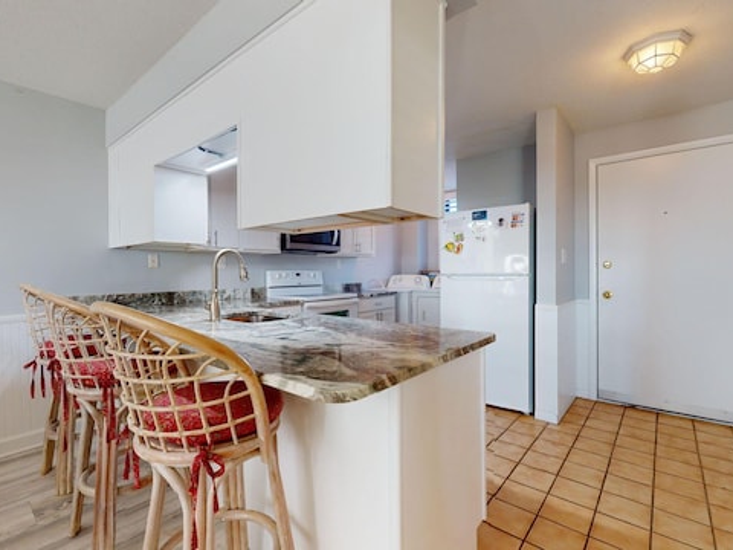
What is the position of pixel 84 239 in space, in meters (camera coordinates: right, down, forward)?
(-1.99, -0.25, 2.54)

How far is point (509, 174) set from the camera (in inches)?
140

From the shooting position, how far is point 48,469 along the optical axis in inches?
79.8

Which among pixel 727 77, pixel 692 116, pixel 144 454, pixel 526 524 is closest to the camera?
pixel 144 454

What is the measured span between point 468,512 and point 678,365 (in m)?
2.51

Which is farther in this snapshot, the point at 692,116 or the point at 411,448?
the point at 692,116

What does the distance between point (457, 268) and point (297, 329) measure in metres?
1.91

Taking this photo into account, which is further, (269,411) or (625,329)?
(625,329)

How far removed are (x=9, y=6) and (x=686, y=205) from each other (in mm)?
4259

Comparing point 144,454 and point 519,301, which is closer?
point 144,454

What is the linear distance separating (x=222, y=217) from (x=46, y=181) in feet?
3.71

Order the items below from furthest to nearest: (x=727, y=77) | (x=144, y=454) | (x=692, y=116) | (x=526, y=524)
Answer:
(x=692, y=116) > (x=727, y=77) > (x=526, y=524) > (x=144, y=454)

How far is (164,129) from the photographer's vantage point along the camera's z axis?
6.78 ft

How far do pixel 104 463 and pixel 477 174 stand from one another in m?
3.65

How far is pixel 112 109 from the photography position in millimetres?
2567

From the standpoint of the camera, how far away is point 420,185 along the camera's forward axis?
1251 millimetres

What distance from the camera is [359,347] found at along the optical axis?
120 centimetres

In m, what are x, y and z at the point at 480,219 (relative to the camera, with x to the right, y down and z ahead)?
(0.94, -0.46, 3.03)

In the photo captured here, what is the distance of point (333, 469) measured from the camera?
106 cm

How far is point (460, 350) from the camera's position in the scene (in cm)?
114

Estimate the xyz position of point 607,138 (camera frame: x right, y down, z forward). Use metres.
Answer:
(2.01, -1.14, 3.08)

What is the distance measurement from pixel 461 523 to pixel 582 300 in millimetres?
2571

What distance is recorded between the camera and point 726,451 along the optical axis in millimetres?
2267
